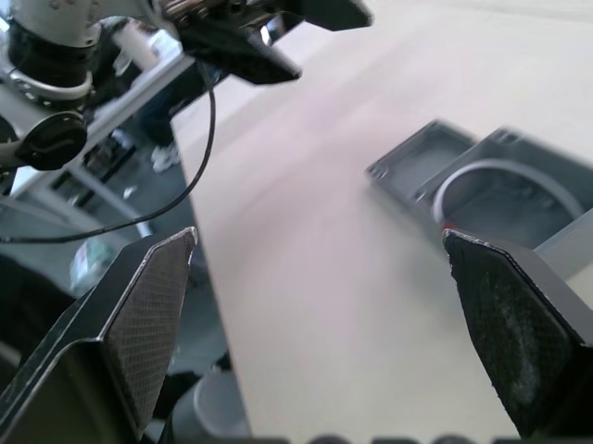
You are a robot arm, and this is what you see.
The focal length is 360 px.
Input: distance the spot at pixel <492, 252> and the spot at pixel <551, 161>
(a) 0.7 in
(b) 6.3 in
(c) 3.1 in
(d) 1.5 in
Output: (b) 6.3 in
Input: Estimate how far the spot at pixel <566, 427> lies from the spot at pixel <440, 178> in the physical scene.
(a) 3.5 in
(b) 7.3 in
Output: (b) 7.3 in
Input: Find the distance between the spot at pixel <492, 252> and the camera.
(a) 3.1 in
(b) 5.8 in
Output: (a) 3.1 in
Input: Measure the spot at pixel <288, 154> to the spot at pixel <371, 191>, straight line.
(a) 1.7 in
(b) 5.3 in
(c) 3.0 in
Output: (b) 5.3 in
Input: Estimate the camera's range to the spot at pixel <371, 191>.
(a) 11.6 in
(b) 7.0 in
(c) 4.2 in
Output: (a) 11.6 in
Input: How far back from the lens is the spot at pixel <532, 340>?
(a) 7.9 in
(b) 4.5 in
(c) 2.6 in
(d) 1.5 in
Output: (c) 2.6 in
